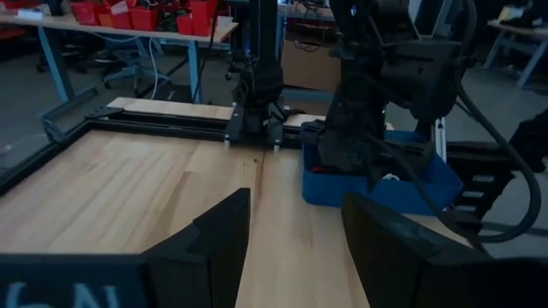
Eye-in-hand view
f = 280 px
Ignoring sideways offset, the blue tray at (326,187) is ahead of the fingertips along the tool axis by 30.0 cm.
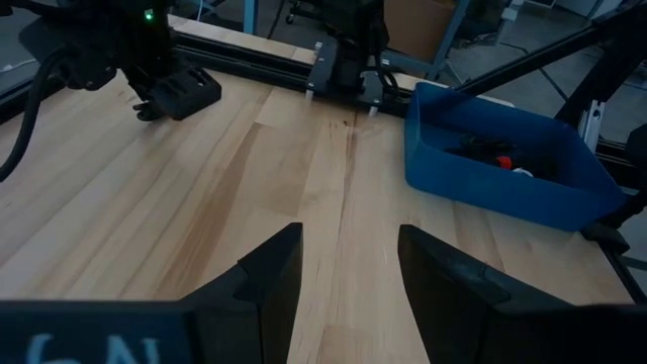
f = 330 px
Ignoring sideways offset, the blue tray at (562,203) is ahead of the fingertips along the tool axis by 26.3 cm.
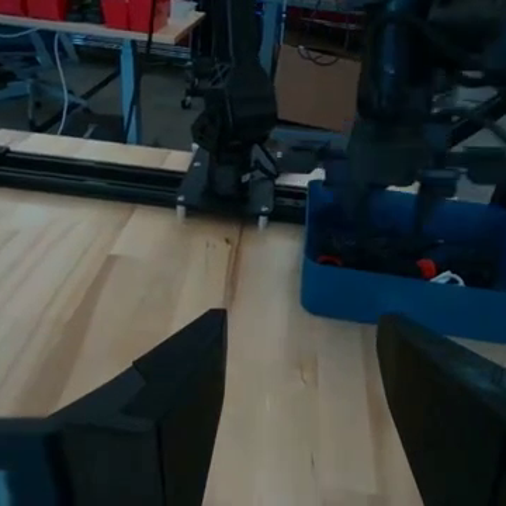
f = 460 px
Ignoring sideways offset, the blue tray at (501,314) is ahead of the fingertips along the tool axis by 29.6 cm.
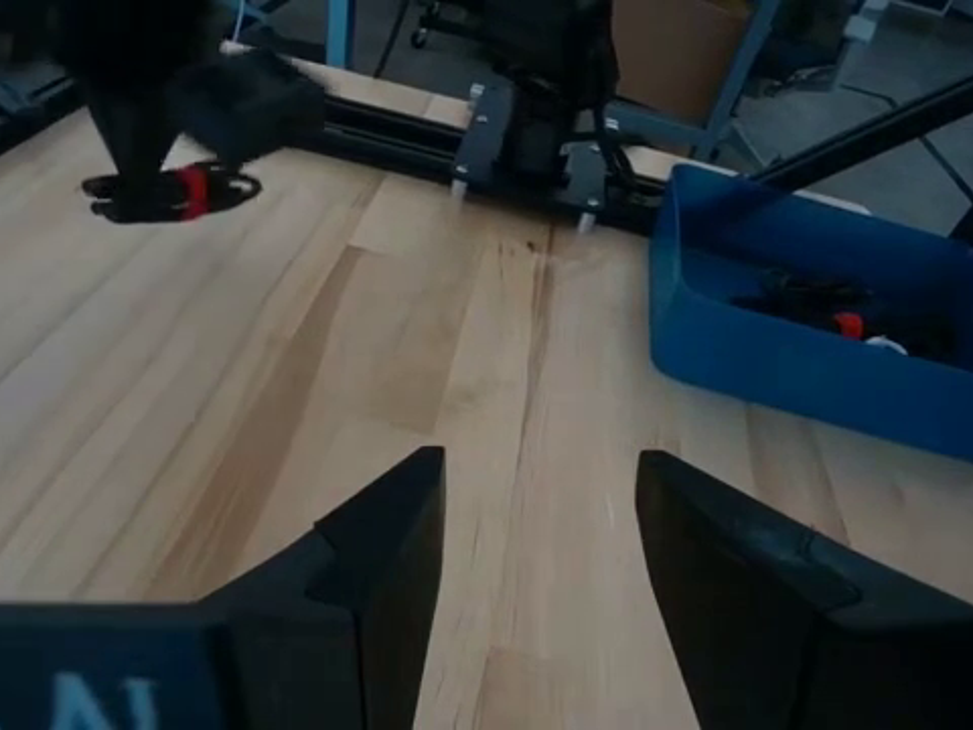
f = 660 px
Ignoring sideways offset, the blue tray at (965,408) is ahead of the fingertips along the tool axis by 26.3 cm.
